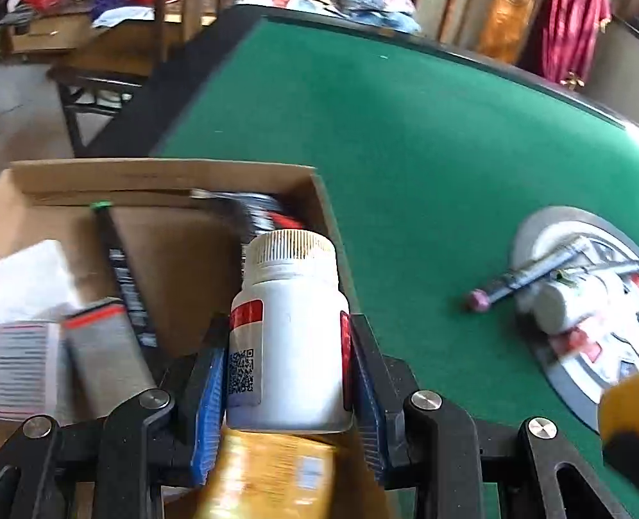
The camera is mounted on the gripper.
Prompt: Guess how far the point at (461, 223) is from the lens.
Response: The point at (461, 223) appears at a camera distance of 0.297 meters.

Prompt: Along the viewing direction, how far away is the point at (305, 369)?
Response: The z-distance from the camera to the point at (305, 369) is 0.092 meters.

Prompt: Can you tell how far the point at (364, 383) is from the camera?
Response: The point at (364, 383) appears at a camera distance of 0.089 meters.

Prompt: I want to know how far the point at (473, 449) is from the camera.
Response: Relative to the camera, the point at (473, 449) sits at a depth of 0.065 meters.

